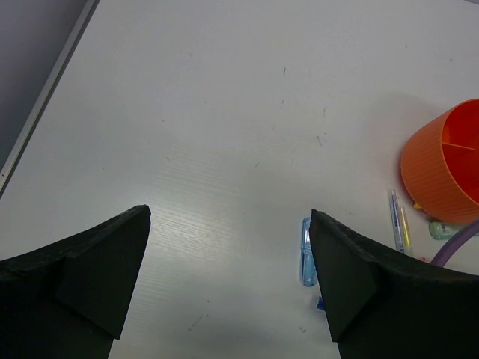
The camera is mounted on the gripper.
Looking down the gripper's axis, the fingertips are behind the orange organiser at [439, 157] by 15.0 cm.
The horizontal offset in the image from the tool tip to the orange organiser is 23.1 cm right.
